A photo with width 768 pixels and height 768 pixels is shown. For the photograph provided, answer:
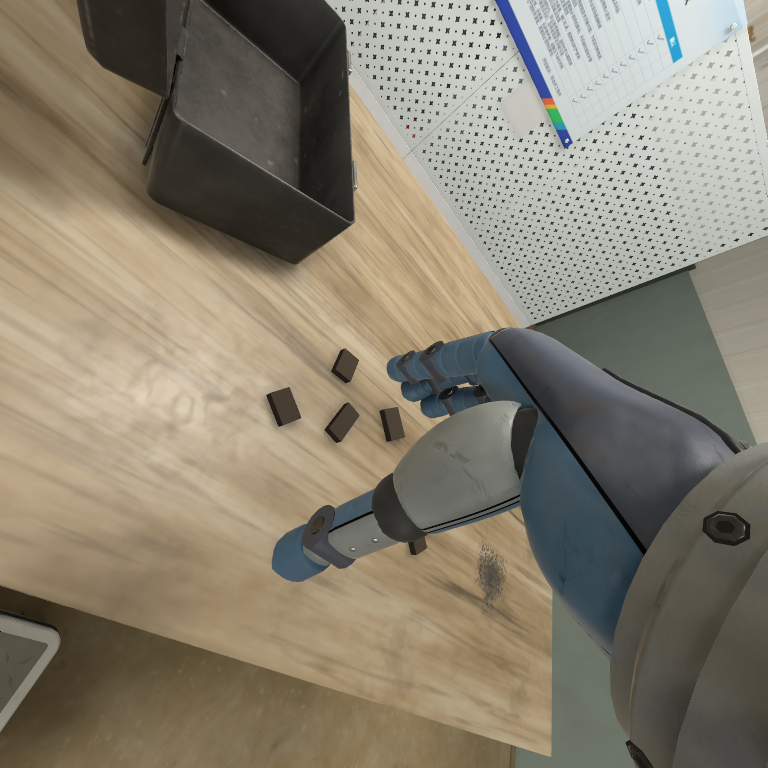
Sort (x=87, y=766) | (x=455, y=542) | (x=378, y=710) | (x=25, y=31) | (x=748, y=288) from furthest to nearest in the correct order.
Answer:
(x=748, y=288), (x=378, y=710), (x=87, y=766), (x=455, y=542), (x=25, y=31)

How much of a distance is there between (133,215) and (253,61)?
0.387 m

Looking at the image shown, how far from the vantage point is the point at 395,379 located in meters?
0.183

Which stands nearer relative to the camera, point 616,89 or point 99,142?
point 99,142

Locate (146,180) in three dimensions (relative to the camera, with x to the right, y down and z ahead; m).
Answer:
(-0.267, -0.229, 0.397)

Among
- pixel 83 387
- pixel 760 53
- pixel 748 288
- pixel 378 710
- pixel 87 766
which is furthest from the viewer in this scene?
pixel 748 288

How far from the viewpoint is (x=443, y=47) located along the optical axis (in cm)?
151.7

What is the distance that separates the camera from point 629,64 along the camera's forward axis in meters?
1.392

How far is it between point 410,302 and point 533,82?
150.5 centimetres

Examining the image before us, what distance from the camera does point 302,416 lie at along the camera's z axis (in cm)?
46.0

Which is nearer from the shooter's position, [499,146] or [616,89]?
[616,89]

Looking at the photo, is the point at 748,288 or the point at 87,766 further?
the point at 748,288

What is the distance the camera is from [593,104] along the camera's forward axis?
1.509 meters

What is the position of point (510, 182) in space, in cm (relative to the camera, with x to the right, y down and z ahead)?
(65.4, -104.2, 182.7)

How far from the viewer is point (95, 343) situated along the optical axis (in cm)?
32.5

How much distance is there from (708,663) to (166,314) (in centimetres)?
44.1

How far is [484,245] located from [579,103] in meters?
0.746

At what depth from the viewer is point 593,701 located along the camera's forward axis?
1.656 metres

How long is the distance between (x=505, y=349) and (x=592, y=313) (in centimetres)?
368.6

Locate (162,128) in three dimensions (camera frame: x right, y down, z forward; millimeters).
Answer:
(-213, -245, 339)

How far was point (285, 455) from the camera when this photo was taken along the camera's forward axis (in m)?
0.429

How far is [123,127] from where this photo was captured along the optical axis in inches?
15.53

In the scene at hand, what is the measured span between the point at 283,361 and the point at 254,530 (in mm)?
204
